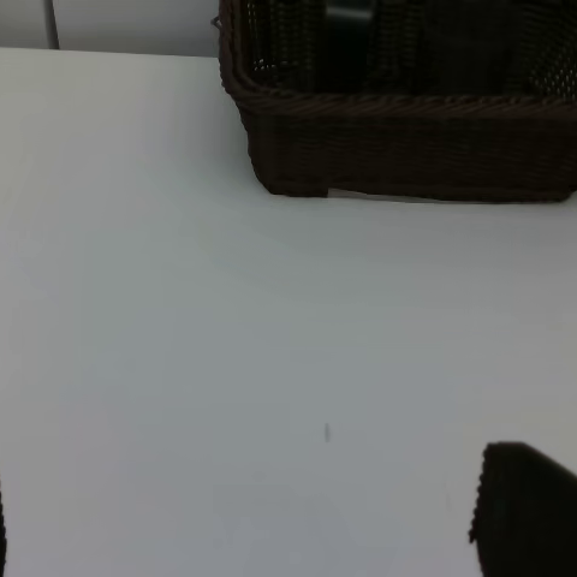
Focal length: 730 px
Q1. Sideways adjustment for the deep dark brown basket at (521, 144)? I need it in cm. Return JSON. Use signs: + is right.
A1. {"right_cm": 19.6}

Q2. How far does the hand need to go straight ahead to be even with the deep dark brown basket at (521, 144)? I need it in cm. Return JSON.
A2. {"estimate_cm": 37.8}

